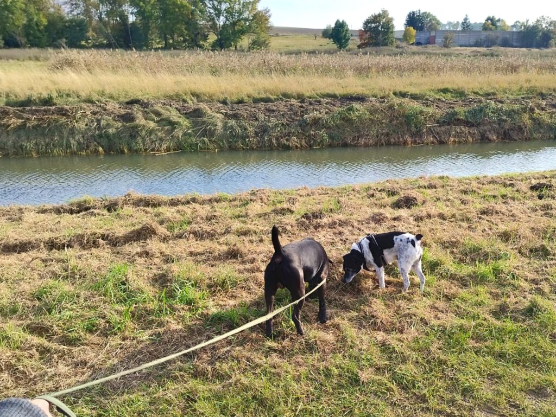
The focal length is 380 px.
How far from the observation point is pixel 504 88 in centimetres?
1836

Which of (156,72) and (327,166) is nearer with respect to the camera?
(327,166)

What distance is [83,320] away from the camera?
3797 millimetres

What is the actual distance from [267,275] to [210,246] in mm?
2088

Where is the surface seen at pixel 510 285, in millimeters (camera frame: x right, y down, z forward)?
(2709, 898, 4391)

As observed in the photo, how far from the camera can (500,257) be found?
493 cm

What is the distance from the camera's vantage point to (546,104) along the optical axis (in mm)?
16797

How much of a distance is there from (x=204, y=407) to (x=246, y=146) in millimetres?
11654

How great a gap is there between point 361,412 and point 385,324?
1.11m

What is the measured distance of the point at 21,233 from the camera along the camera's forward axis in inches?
233

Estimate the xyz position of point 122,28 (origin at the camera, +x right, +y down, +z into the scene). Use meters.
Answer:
(-19.00, -22.02, 46.06)

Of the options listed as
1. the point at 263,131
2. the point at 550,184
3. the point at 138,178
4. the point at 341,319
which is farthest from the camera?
the point at 263,131

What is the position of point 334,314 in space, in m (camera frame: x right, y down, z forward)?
(0.60, 1.12, 4.00)

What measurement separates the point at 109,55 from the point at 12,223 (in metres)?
15.5

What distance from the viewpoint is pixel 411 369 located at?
3.21 m

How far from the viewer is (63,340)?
11.8ft

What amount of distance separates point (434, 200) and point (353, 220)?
2098mm

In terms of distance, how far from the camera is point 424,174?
10664 millimetres

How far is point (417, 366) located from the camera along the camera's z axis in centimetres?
326

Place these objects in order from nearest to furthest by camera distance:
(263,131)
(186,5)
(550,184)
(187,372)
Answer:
(187,372)
(550,184)
(263,131)
(186,5)

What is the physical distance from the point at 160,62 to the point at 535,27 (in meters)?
72.3

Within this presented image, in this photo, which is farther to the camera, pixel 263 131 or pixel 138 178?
pixel 263 131
